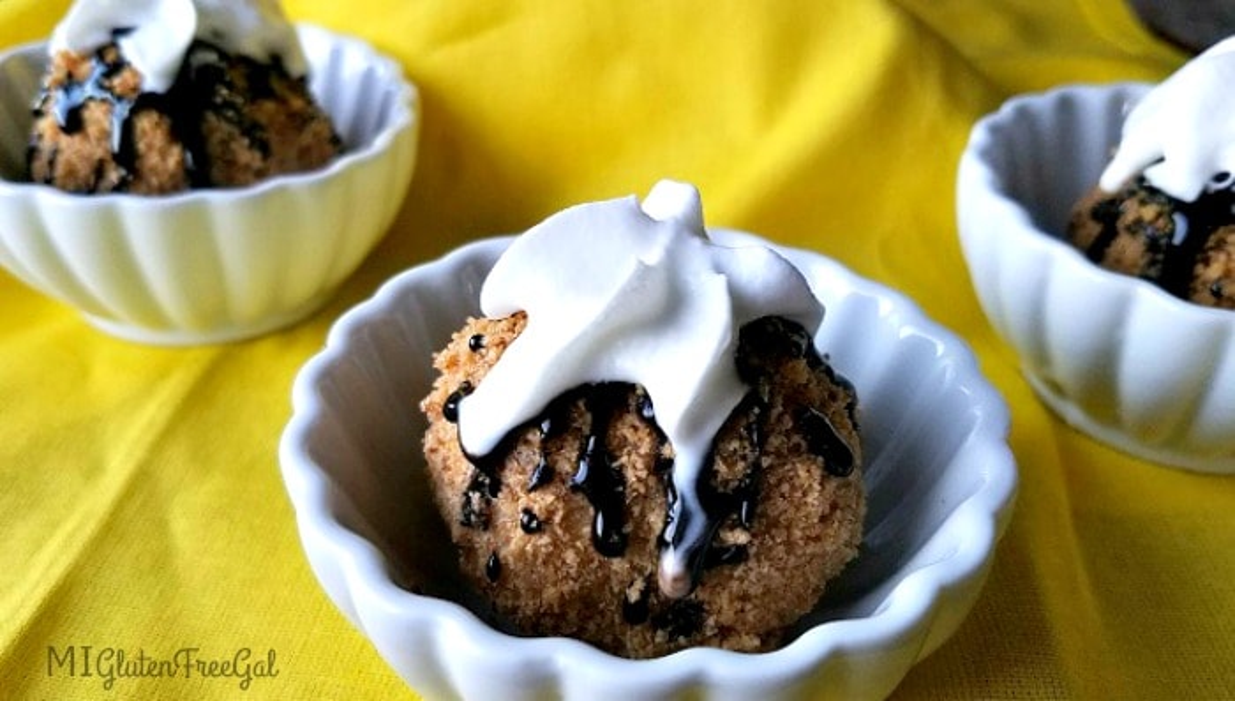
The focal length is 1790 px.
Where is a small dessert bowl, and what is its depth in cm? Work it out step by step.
Location: (1080, 302)
Opposite edges: (995, 112), (1190, 468)
Size in pixels = sqrt((1190 - 995)**2 + (468 - 112)**2) = 406 px
Actual size ~ 7.5 cm
Depth = focal length * actual size / size in pixels = 1790 * 7.5 / 406 = 33.1 cm
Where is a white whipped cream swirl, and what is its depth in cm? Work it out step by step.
Location: (632, 327)
Opposite edges: (459, 405), (798, 274)
Size in pixels = sqrt((798 - 459)**2 + (405 - 274)**2) = 363 px
Actual size ~ 5.4 cm
Depth = focal length * actual size / size in pixels = 1790 * 5.4 / 363 = 26.6 cm
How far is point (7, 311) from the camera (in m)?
0.39
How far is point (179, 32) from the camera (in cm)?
35.9
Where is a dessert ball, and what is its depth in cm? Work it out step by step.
Location: (623, 500)
Opposite edges: (436, 500), (863, 500)
Size in pixels = 863 - 436 = 427 px
Actual size ~ 6.3 cm
Depth = focal length * actual size / size in pixels = 1790 * 6.3 / 427 = 26.4 cm
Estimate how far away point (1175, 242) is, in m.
0.33
